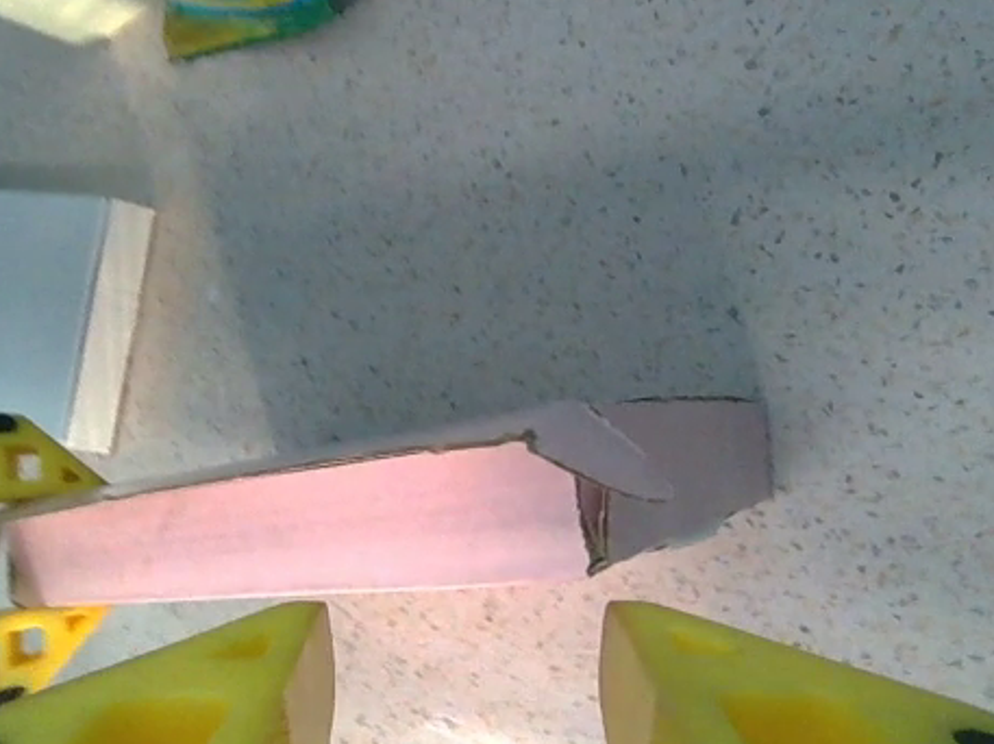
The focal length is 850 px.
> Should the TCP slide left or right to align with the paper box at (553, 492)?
Going by the photo, right.
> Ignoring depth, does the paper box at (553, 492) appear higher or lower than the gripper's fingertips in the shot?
The paper box at (553, 492) is higher in the shot.
